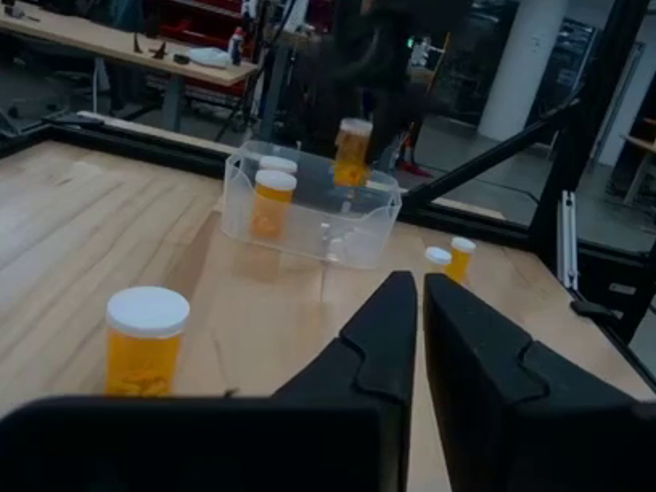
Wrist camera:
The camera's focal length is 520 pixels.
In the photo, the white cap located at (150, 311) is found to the left of the gripper.
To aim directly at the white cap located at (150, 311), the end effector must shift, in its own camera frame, down.
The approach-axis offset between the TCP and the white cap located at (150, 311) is 16 cm.
